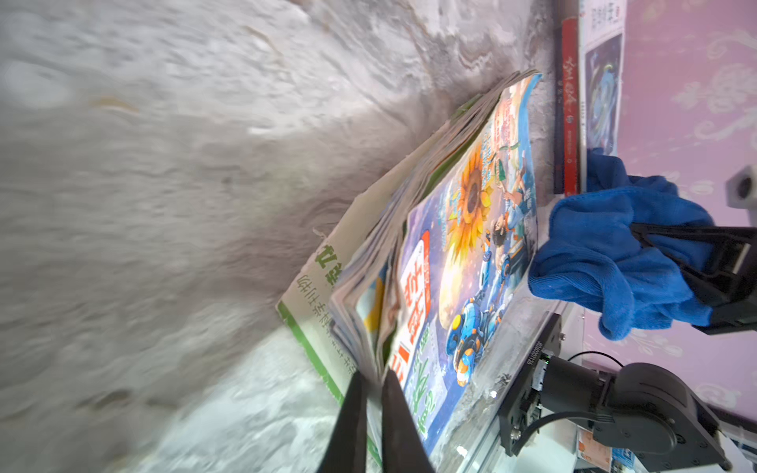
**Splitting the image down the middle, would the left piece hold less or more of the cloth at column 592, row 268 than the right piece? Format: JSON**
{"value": "less"}

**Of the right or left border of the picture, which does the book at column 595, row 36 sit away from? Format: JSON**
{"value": "left"}

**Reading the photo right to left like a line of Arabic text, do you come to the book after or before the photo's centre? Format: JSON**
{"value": "before"}

